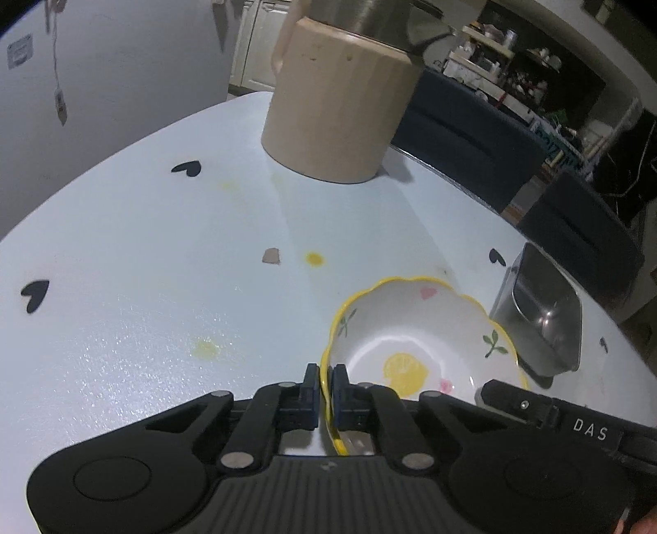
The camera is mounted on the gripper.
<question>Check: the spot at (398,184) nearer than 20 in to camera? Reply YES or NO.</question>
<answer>YES.</answer>
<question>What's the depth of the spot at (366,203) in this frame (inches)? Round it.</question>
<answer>12 in or so.</answer>
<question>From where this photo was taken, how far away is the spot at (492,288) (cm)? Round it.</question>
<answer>About 30 cm.</answer>
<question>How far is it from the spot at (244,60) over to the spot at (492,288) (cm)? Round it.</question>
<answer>About 246 cm apart.</answer>
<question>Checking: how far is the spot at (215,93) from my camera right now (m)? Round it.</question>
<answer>It's 0.78 m away.</answer>
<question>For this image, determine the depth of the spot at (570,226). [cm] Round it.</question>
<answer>Close to 60 cm.</answer>
